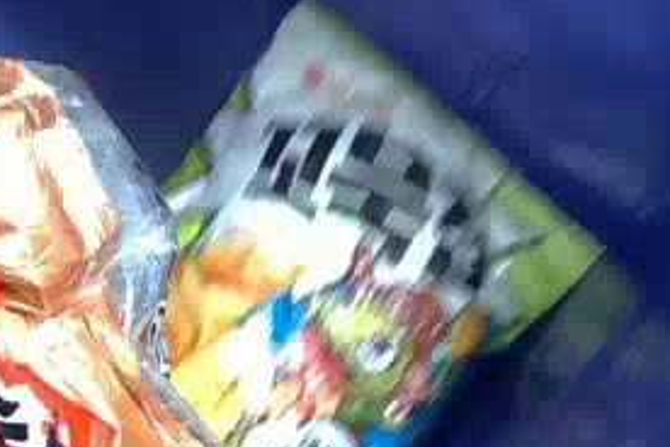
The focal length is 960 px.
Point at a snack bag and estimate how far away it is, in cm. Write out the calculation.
Pixel: (367, 251)
Edges: (178, 172), (436, 408)
Size in the image = sqrt((436 - 178)**2 + (408 - 172)**2) = 350 px
True size ~ 11.0 cm
Distance = focal length * true size / size in the image = 960 * 11.0 / 350 = 30.2 cm
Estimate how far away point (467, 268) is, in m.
0.29
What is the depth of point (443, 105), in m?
0.31
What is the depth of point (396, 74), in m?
0.31
